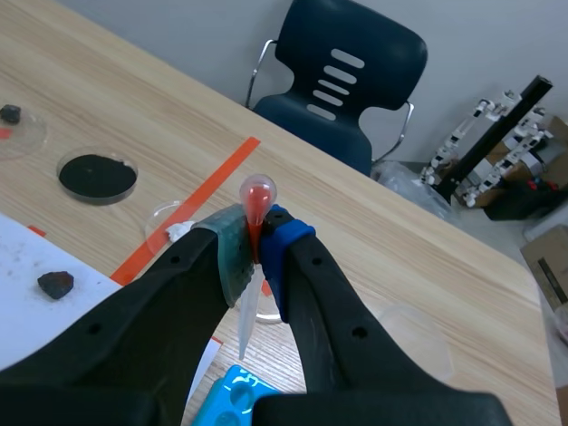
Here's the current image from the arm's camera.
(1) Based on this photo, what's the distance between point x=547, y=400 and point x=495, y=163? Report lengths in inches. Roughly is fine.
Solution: About 64 inches, straight-line.
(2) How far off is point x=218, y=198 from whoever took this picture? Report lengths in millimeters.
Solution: Close to 483 millimeters.
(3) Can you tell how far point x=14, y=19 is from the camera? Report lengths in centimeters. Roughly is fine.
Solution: I'd say 57 centimeters.
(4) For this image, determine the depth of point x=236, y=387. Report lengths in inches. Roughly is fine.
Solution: About 11 inches from the camera.
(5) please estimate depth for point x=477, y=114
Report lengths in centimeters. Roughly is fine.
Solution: 160 centimeters or so.
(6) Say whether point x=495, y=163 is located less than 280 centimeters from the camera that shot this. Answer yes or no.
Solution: yes
